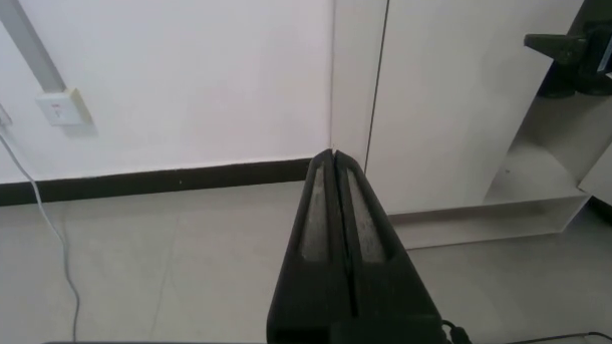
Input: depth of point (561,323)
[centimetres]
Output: I'd estimate 52 centimetres.
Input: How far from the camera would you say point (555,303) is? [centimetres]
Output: 55 centimetres or so.
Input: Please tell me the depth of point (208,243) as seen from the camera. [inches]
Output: It's 24 inches away.
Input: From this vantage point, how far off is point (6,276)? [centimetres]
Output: It's about 57 centimetres away.
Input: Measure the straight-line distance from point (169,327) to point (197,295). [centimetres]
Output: I'd say 6 centimetres.
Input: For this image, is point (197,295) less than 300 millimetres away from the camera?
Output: no
